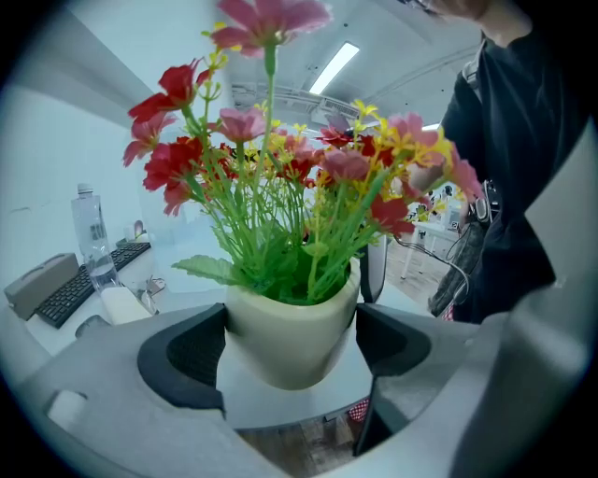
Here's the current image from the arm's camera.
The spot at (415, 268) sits 186 cm from the camera.
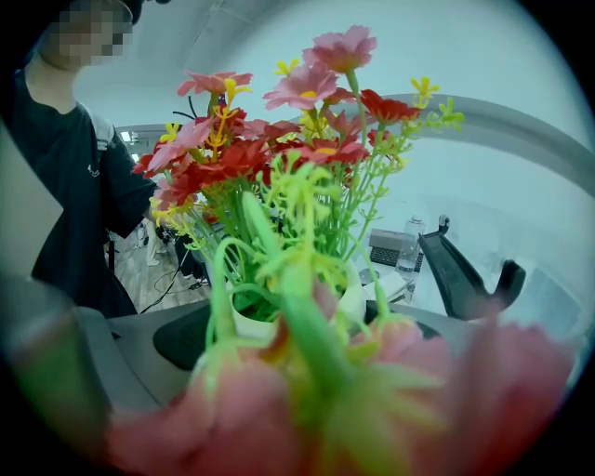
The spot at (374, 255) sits 56 cm from the camera.
